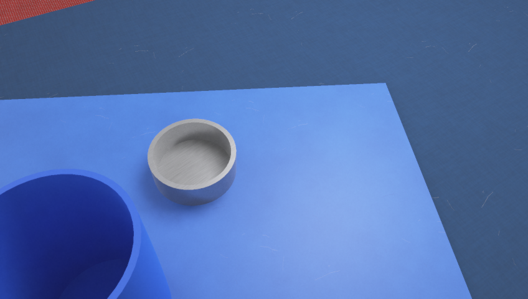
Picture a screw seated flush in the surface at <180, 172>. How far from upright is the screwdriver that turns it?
0°
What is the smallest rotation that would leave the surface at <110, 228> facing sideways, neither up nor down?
1°
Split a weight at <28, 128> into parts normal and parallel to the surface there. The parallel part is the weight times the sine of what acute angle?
0°
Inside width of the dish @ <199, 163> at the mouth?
7 cm
